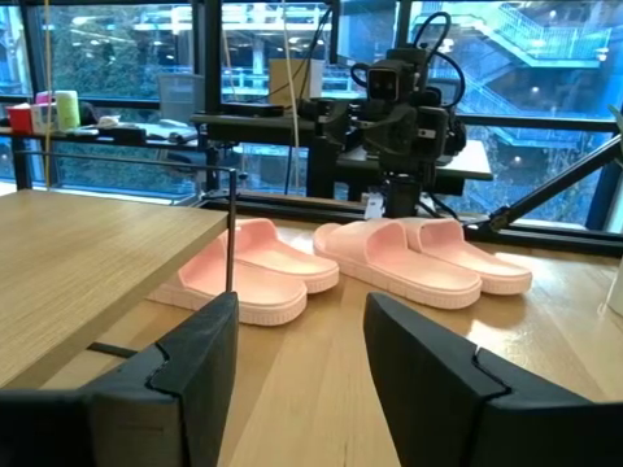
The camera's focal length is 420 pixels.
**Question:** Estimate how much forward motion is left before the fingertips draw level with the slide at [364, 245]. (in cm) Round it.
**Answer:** 41

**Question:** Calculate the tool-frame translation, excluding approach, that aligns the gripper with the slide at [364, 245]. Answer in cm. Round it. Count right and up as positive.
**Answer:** 11, -14

